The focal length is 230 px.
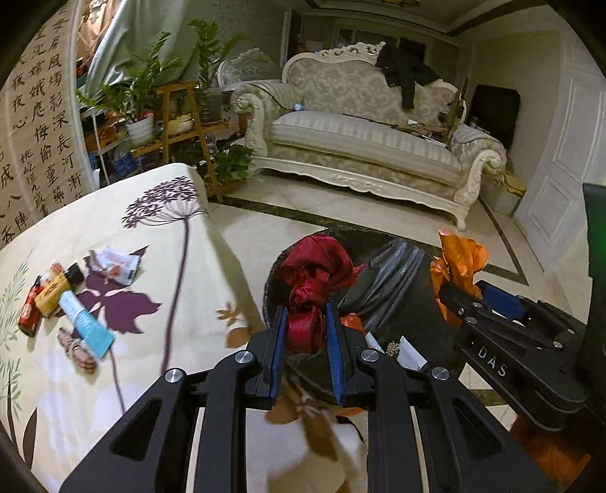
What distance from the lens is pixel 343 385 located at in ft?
0.222

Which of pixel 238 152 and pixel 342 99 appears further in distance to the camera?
pixel 342 99

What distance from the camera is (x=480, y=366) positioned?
0.073 m

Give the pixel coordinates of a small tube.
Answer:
(89, 328)

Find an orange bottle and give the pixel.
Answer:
(57, 290)

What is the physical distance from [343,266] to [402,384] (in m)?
0.076

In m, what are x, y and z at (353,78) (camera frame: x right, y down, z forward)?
(0.389, -1.431, 1.457)

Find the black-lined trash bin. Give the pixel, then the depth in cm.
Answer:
(390, 265), 33.9 cm

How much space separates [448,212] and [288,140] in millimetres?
1253

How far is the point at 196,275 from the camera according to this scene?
0.176 meters

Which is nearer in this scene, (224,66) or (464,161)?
(464,161)

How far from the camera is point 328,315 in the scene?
0.361 ft

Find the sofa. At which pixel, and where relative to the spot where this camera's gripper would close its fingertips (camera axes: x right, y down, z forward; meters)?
[364, 129], offset (0.352, -0.794, 1.098)

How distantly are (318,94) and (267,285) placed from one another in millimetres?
1900

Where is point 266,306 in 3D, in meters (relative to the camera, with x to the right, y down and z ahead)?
(-0.043, 0.056, 0.249)

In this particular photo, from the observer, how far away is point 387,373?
0.218ft

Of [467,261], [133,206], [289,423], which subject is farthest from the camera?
[133,206]

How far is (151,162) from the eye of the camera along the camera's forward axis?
3.713ft

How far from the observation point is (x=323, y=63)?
1471 mm

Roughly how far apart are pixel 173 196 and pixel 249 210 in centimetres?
108.2

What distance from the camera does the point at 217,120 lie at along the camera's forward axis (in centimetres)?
107.5

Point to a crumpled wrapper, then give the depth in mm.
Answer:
[117, 265], 156 mm
